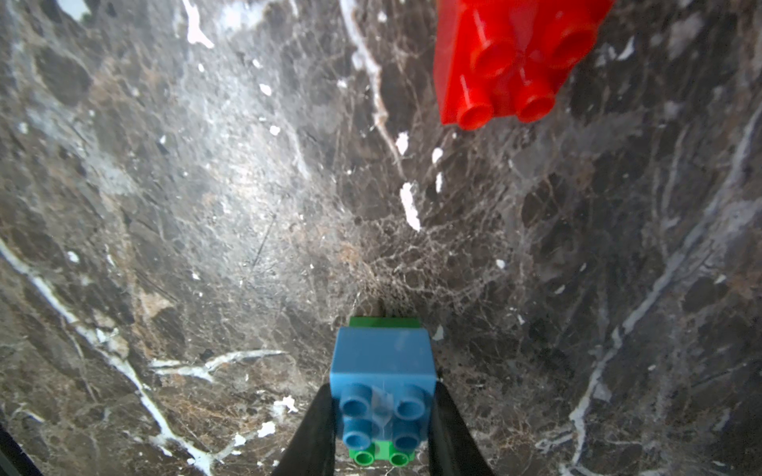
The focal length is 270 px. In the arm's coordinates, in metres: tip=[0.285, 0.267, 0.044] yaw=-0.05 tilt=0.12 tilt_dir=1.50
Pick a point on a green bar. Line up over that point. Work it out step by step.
Green bar: at (363, 319)
Where the gripper would land: (378, 396)
Error right in the image ~ -0.007 m
Error up in the image ~ 0.010 m
Image right, in the arm's axes = (cos(yaw), sin(yaw)) = (cos(-0.05), sin(-0.05)) = (0.999, -0.050)
Image up, in the arm's axes = (-sin(yaw), cos(yaw)) = (0.050, 0.999)
Move = error right * image right + error up * image up = -0.007 * (0.999, -0.050) + 0.010 * (0.050, 0.999) = (-0.006, 0.010) m
Target = tip + move = (0.285, 0.267) + (-0.006, 0.010) = (0.279, 0.277) m
Distance to move = sqrt((-0.006)**2 + 0.010**2) = 0.012 m
Lined up before the move (within 0.02 m)? 0.012 < 0.02, so yes
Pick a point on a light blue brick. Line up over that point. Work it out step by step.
Light blue brick: at (382, 367)
Where the gripper would land: (378, 396)
Error right in the image ~ 0.001 m
Error up in the image ~ 0.019 m
Image right, in the arm's axes = (cos(yaw), sin(yaw)) = (cos(-0.05), sin(-0.05)) = (0.999, -0.050)
Image up, in the arm's axes = (-sin(yaw), cos(yaw)) = (0.050, 0.999)
Move = error right * image right + error up * image up = 0.001 * (0.999, -0.050) + 0.019 * (0.050, 0.999) = (0.002, 0.019) m
Target = tip + move = (0.285, 0.267) + (0.002, 0.019) = (0.287, 0.286) m
Distance to move = sqrt(0.002**2 + 0.019**2) = 0.019 m
Lined up before the move (within 0.02 m)? 0.019 < 0.02, so yes
